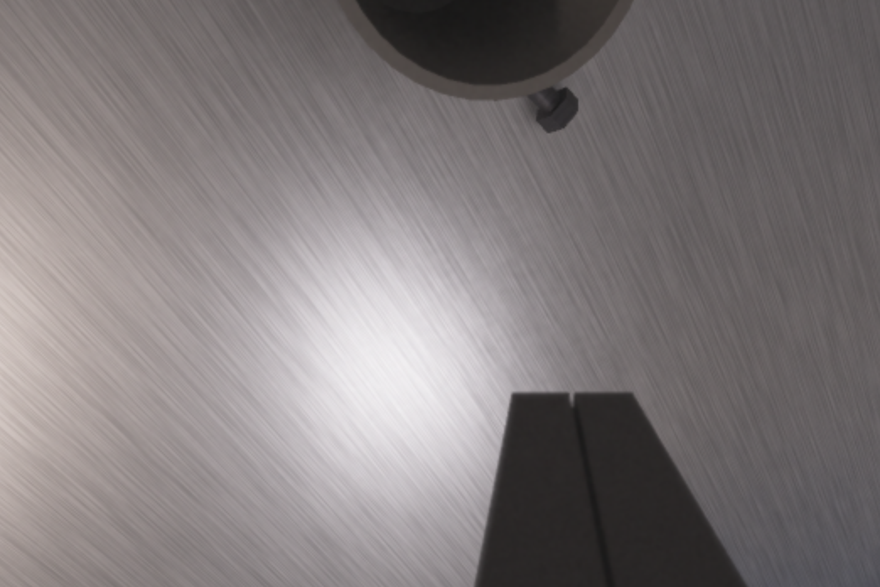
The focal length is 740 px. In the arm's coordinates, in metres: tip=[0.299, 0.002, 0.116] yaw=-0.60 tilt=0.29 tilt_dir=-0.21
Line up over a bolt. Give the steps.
Bolt: pixel (555, 108)
Going straight down, the gripper lands at: (382, 153)
Offset right in the picture: about 0.053 m
Offset up in the picture: about 0.015 m
Picture right, in the arm's axes = (cos(yaw), sin(yaw)) = (cos(-0.60), sin(-0.60)) = (0.825, -0.565)
Picture up, in the arm's axes = (-sin(yaw), cos(yaw)) = (0.565, 0.825)
Move = offset right * picture right + offset up * picture up = 0.053 * (0.825, -0.565) + 0.015 * (0.565, 0.825) = (0.052, -0.018) m
Goal = tip + move = (0.299, 0.002) + (0.052, -0.018) = (0.351, -0.016) m
Length of the move = sqrt(0.052^2 + (-0.018)^2) = 0.055 m
Lined up before the move (within 0.02 m)? 0.055 >= 0.02, so no
